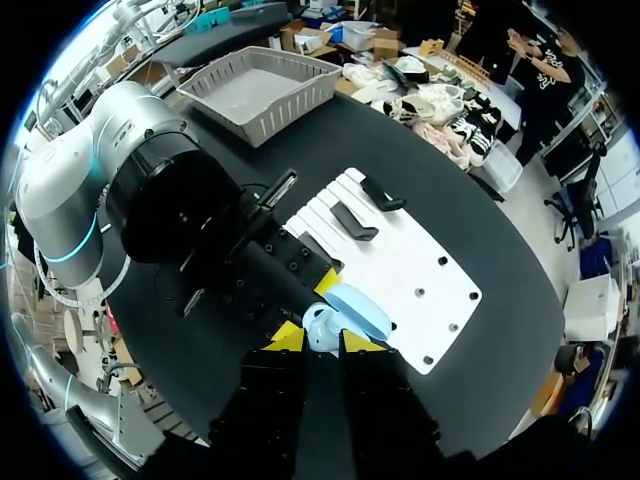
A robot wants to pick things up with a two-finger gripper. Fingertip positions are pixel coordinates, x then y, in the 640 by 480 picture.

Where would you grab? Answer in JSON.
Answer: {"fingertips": [[339, 237], [360, 217]]}

